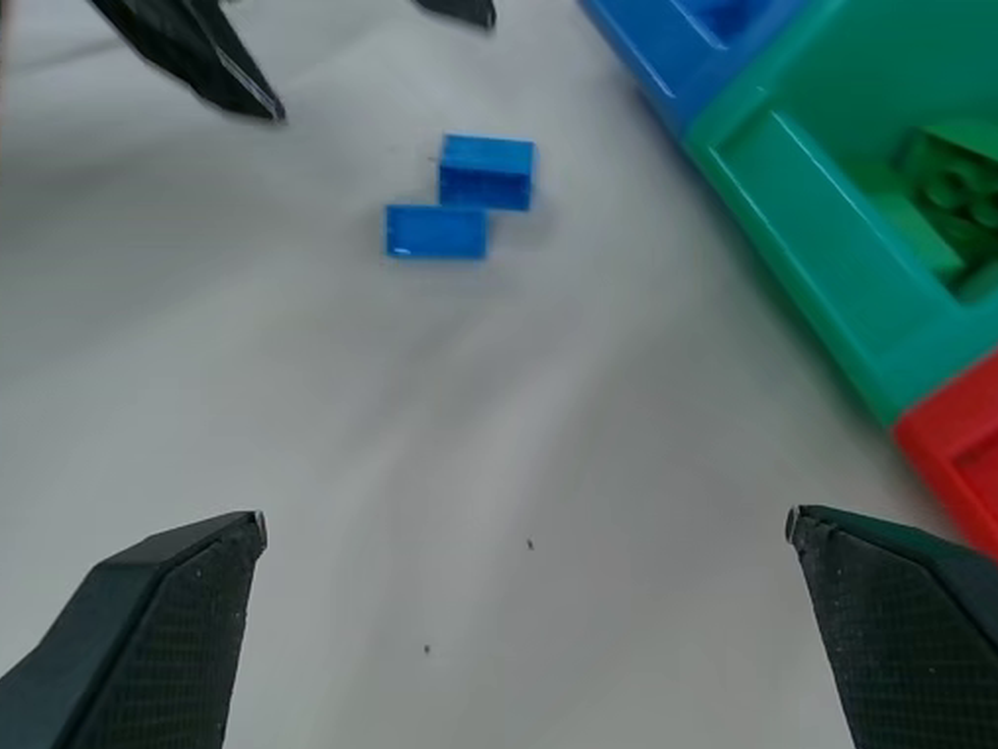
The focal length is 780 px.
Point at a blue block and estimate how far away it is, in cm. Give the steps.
Pixel: (486, 172)
Edge pixels: (441, 169), (531, 176)
Span in pixels = sqrt((531 - 441)^2 + (176 - 169)^2) = 90 px
True span: about 3.0 cm
Distance = focal length * true span / span in pixels = 780 * 3.0 / 90 = 26.0 cm
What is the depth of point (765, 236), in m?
0.209
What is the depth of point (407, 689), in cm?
17.1
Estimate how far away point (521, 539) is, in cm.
19.4
